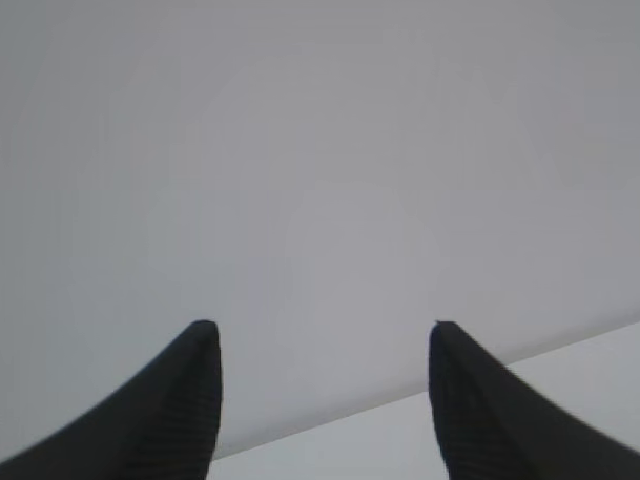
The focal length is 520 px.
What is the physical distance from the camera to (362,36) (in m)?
0.455

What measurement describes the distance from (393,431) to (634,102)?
1.374 ft

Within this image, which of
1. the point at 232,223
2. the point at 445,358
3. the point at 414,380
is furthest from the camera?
the point at 414,380

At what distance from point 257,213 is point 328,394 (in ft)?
0.770

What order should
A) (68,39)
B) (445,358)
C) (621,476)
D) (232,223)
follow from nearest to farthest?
(621,476), (445,358), (68,39), (232,223)

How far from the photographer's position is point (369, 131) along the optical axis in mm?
485

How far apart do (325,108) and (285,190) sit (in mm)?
84

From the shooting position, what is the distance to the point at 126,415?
0.081m

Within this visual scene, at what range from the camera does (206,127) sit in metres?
0.454

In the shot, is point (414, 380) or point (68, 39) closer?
point (68, 39)

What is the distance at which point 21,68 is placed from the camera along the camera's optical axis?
1.343 ft

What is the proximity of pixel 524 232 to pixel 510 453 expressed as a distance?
20.89 inches

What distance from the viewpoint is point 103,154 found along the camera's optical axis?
1.460 feet

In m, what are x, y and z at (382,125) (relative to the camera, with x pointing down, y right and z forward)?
(-0.108, 0.059, 0.485)

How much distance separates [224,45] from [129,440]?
1.356 feet

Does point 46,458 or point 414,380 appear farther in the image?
point 414,380

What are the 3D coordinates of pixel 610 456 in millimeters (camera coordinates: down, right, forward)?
(28, 37, 68)

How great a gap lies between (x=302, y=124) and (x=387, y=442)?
0.329 m

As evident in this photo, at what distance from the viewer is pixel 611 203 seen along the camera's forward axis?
574mm

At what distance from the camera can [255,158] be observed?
1.543 ft

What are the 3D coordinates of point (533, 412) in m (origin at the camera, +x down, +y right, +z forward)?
(0.026, 0.032, 0.080)

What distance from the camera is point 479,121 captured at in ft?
1.654

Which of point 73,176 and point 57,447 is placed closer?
point 57,447
